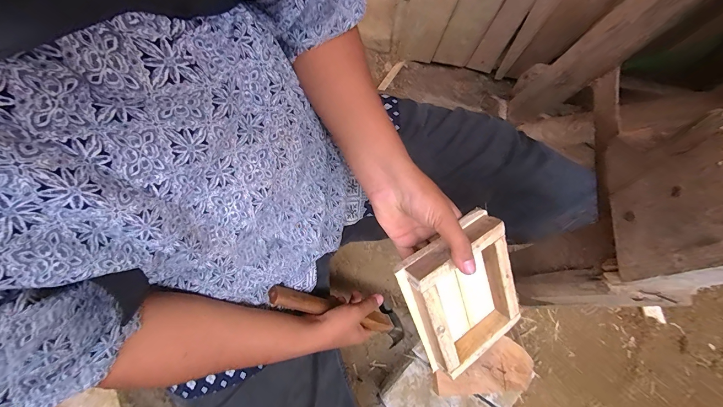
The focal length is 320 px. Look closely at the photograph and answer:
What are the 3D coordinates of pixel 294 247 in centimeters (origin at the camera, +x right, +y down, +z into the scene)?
(-8.4, 5.5, 39.6)

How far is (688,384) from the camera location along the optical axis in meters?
0.694

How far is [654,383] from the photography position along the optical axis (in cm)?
69.3

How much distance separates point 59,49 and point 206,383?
0.389m

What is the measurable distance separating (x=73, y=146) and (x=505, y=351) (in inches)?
26.36

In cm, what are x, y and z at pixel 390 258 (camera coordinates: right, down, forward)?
(6.7, 12.4, 71.6)

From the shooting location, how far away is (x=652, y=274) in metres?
0.279

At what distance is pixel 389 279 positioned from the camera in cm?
70.3

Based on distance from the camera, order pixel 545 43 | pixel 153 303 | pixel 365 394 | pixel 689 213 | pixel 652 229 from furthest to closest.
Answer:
pixel 545 43 → pixel 365 394 → pixel 153 303 → pixel 652 229 → pixel 689 213

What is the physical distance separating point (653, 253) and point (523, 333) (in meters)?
0.491

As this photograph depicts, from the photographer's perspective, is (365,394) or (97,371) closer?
(97,371)

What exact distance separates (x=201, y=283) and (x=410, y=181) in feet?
0.898

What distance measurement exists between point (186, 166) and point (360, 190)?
25.7 centimetres

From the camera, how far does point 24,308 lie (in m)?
0.214

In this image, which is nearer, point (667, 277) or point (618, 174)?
point (667, 277)

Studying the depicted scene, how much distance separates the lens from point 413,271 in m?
0.327

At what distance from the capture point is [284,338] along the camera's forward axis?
393 millimetres

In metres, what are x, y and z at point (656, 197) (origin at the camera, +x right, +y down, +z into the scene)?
(0.275, -0.006, 0.294)

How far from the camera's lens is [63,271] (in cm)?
20.9

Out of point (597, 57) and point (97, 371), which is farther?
point (597, 57)

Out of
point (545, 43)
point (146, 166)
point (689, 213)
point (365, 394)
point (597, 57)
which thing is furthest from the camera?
point (545, 43)

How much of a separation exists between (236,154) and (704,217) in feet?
1.287

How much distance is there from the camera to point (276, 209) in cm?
36.5
